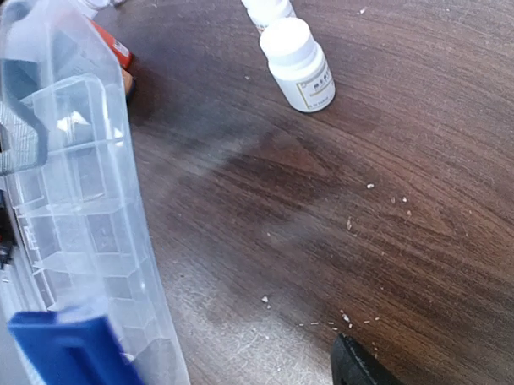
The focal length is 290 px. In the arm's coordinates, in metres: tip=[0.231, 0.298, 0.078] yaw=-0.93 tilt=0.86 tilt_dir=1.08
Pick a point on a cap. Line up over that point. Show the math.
Cap: pixel (287, 41)
Spot straight below the gripper: (304, 332)
Offset right in the picture ≈ 0.023 m (as if seen from straight overhead; perspective puts the point's pixel left of the landing spot)
Offset up in the picture ≈ 0.143 m
Picture right, in the arm's axes = (cos(yaw), sin(yaw)) = (cos(-0.93), sin(-0.93)) = (0.598, -0.802)
Picture up, in the arm's axes = (-sin(yaw), cos(yaw)) = (0.802, 0.598)
Move = offset right × picture right + offset up × picture up = 0.023 × (0.598, -0.802) + 0.143 × (0.802, 0.598) = (0.128, 0.067) m
Target = tip + move = (0.231, 0.298) + (0.128, 0.067) = (0.359, 0.365) m
Length of the move = √(0.128² + 0.067²) = 0.144 m
Lined up before moving (within 0.02 m)? 0.144 ≥ 0.02, so no
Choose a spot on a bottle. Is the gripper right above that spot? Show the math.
Bottle: pixel (297, 59)
Spot straight below the gripper: (304, 332)
Offset right in the picture ≈ 0.024 m (as if seen from straight overhead; perspective puts the point's pixel left of the landing spot)
Offset up in the picture ≈ 0.136 m
Picture right, in the arm's axes = (cos(yaw), sin(yaw)) = (cos(-0.93), sin(-0.93)) = (0.598, -0.802)
Picture up, in the arm's axes = (-sin(yaw), cos(yaw)) = (0.802, 0.598)
Move = offset right × picture right + offset up × picture up = 0.024 × (0.598, -0.802) + 0.136 × (0.802, 0.598) = (0.123, 0.062) m
Target = tip + move = (0.231, 0.298) + (0.123, 0.062) = (0.354, 0.360) m
Length of the move = √(0.123² + 0.062²) = 0.138 m
Lined up (within 0.02 m)? 0.138 ≥ 0.02, so no
